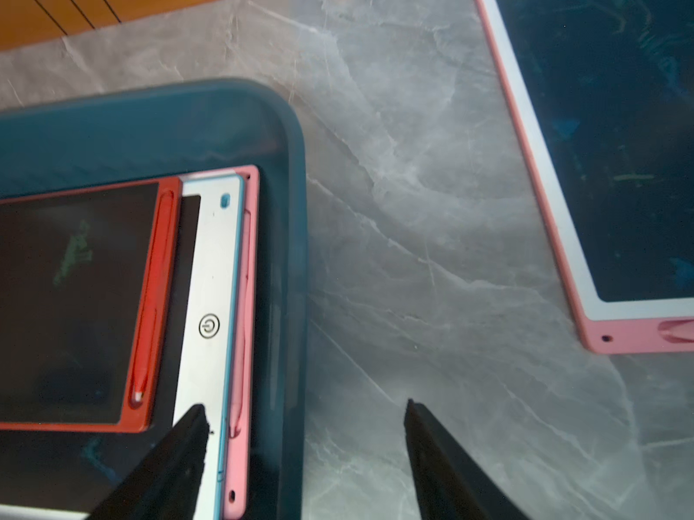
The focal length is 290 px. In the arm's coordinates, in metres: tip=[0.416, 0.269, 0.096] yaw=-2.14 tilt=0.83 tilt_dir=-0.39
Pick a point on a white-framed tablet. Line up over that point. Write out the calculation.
White-framed tablet: pixel (624, 320)
Spot straight below the gripper: (335, 398)
Error right in the picture ≈ 0.153 m
Error up in the picture ≈ 0.039 m
Picture right, in the arm's axes = (cos(yaw), sin(yaw)) = (cos(-2.14), sin(-2.14)) = (-0.539, -0.842)
Picture up, in the arm's axes = (-sin(yaw), cos(yaw)) = (0.842, -0.539)
Move = error right * picture right + error up * picture up = 0.153 * (-0.539, -0.842) + 0.039 * (0.842, -0.539) = (-0.050, -0.150) m
Goal = tip + move = (0.416, 0.269) + (-0.050, -0.150) = (0.366, 0.119) m
Distance to move = sqrt((-0.050)^2 + (-0.150)^2) = 0.158 m
Lined up already (within 0.02 m)? 0.158 >= 0.02, so no
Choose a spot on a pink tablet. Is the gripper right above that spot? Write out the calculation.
Pink tablet: pixel (236, 466)
Spot straight below the gripper: (335, 398)
Error right in the picture ≈ -0.047 m
Error up in the picture ≈ -0.027 m
Picture right, in the arm's axes = (cos(yaw), sin(yaw)) = (cos(-2.14), sin(-2.14)) = (-0.539, -0.842)
Picture up, in the arm's axes = (-sin(yaw), cos(yaw)) = (0.842, -0.539)
Move = error right * picture right + error up * picture up = -0.047 * (-0.539, -0.842) + (-0.027) * (0.842, -0.539) = (0.003, 0.054) m
Goal = tip + move = (0.416, 0.269) + (0.003, 0.054) = (0.419, 0.323) m
Distance to move = sqrt(0.003^2 + 0.054^2) = 0.054 m
Lined up (within 0.02 m)? 0.054 >= 0.02, so no
